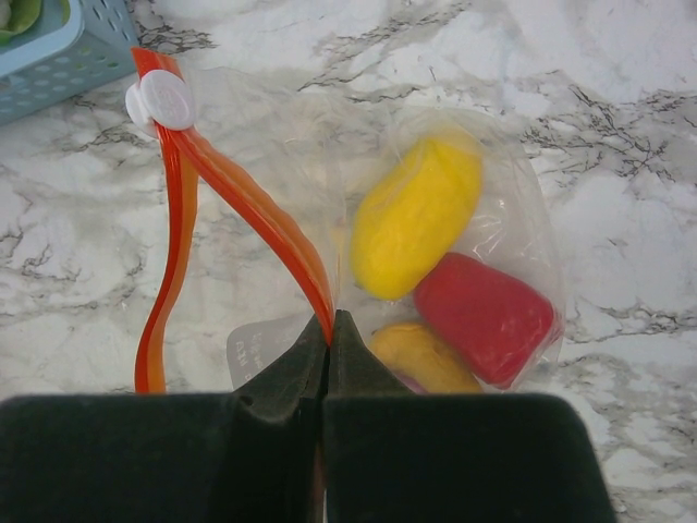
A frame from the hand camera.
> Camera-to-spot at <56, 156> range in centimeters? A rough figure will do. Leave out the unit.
33
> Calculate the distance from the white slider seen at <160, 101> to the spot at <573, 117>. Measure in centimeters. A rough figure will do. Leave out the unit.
28
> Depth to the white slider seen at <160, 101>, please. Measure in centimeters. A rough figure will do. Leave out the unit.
11
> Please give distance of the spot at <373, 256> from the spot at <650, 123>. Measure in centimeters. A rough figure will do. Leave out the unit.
22
